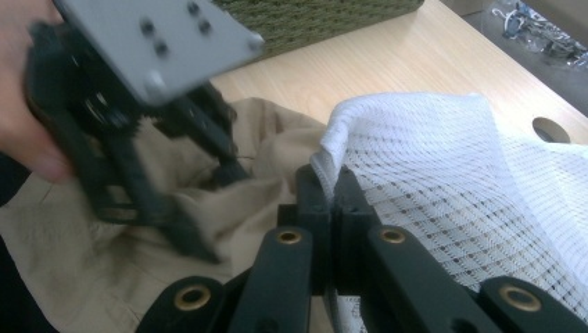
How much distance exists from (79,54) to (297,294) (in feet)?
0.420

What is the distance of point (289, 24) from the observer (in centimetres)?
32.0

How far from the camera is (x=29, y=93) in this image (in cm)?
11.9

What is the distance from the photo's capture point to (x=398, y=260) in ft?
0.197

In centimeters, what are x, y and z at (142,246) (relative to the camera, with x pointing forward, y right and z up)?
(21.9, -11.0, -5.8)

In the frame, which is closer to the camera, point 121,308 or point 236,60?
point 236,60

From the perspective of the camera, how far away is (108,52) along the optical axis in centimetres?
8.9

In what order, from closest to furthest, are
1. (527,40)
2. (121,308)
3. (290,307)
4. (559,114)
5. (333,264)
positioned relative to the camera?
(290,307), (333,264), (121,308), (559,114), (527,40)

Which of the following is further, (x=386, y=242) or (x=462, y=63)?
(x=462, y=63)

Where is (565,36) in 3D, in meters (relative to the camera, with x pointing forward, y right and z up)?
(1.607, 1.454, 0.693)

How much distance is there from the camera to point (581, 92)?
157.6cm

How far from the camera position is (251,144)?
27.3 centimetres

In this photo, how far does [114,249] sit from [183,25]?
0.182m

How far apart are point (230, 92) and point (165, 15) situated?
0.716 ft

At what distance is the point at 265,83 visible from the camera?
32.6cm

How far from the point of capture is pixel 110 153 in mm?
138

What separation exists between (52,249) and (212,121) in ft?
0.487

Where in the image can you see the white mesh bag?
(444, 181)
